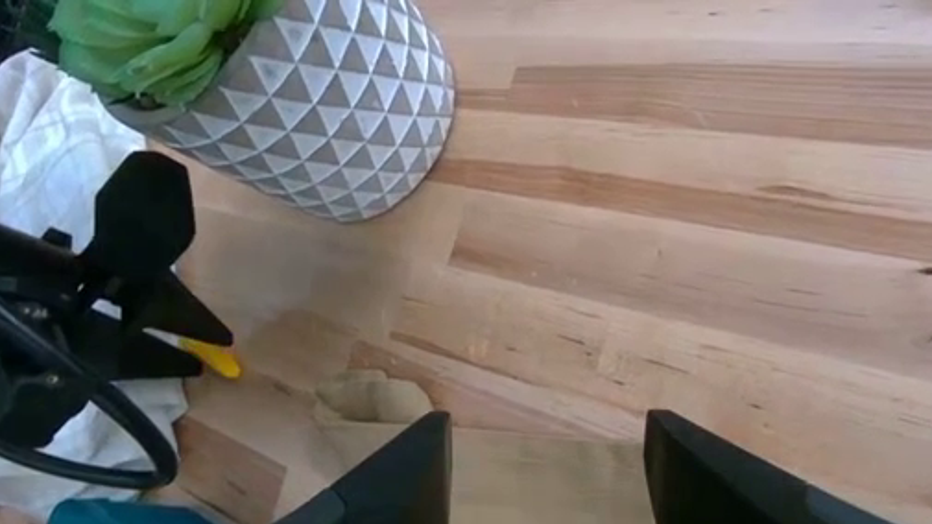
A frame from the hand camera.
Say whether the white patterned pot at (322, 117) is left of the gripper. Return a boolean.
true
Along the gripper's pointing direction, would the white patterned pot at (322, 117) lie beyond a 300 millimeters advance? Return a boolean.
false
Vertical offset of the white patterned pot at (322, 117) w.r.t. gripper axis, end-effector frame.
up 52 millimeters
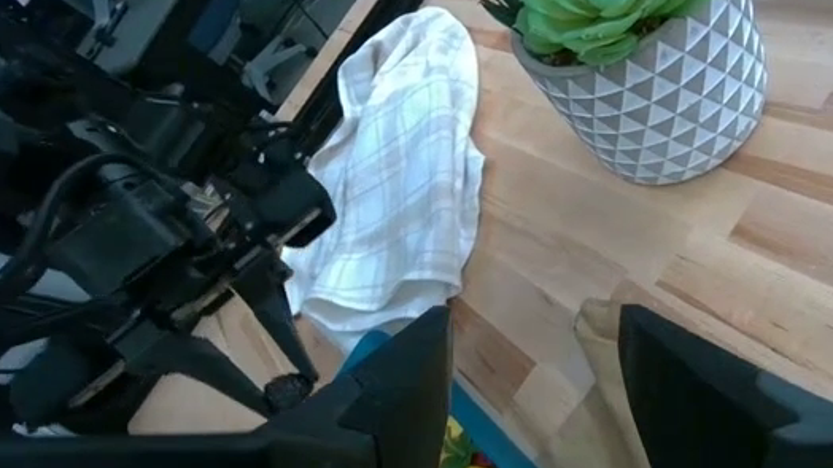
Say whether the white patterned pot at (662, 110) is left of the gripper. Return a boolean.
false
Along the gripper's pointing direction, would the white patterned pot at (662, 110) lie beyond a 100 millimeters advance? Return a boolean.
true
Vertical offset of the white patterned pot at (662, 110) w.r.t. gripper axis, end-effector frame.
up 21 millimeters
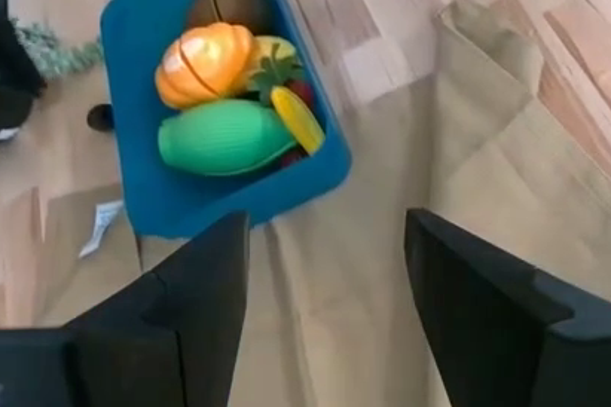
Say whether the white care label at (107, 210) is left of the gripper. Return a boolean.
true
Along the gripper's pointing direction, would the white care label at (107, 210) lie beyond a 400 millimeters advance? Return a boolean.
false
